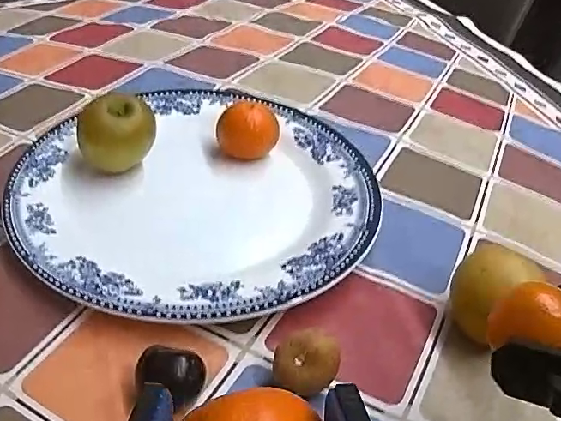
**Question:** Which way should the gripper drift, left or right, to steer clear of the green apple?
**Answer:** Right.

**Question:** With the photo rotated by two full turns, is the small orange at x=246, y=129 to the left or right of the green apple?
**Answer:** Right.

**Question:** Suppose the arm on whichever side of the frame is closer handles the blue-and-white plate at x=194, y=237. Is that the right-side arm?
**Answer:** No.

